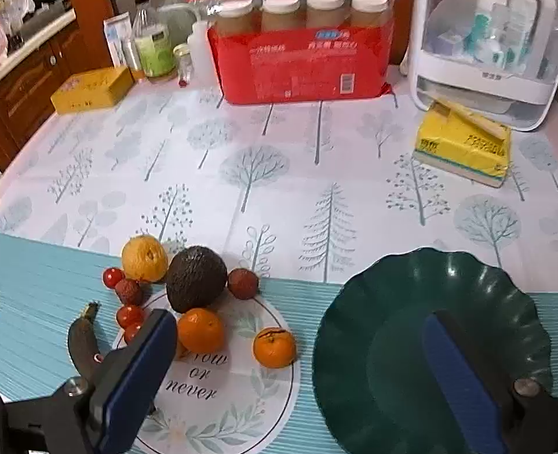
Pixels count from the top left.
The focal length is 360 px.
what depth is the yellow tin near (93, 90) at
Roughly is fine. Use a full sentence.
The depth at the yellow tin near (93, 90) is 62 centimetres.

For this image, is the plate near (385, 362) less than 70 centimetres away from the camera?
Yes.

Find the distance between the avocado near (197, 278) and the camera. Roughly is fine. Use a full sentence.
The avocado near (197, 278) is at a depth of 33 centimetres.

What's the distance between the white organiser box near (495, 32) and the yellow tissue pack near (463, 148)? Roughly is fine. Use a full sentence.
The white organiser box near (495, 32) and the yellow tissue pack near (463, 148) sit about 21 centimetres from each other.

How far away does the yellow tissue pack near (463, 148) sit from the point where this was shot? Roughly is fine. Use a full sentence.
From the lens, the yellow tissue pack near (463, 148) is about 41 centimetres away.

